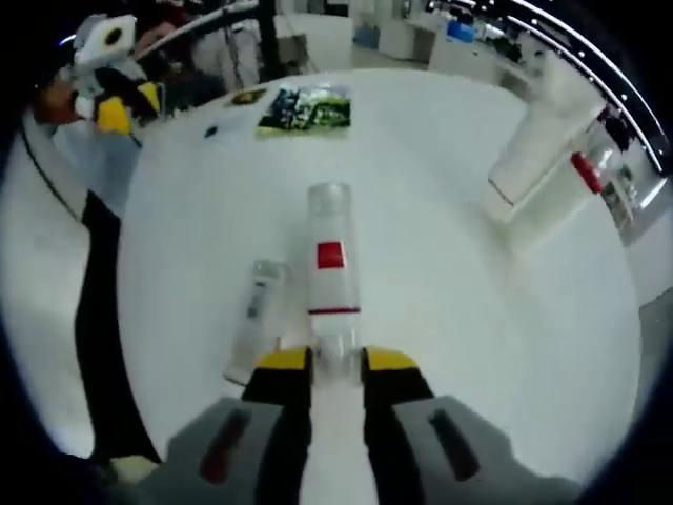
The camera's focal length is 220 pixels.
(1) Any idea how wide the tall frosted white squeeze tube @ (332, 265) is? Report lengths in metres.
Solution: 0.025
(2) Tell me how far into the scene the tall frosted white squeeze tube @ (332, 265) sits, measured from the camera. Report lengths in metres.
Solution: 0.113
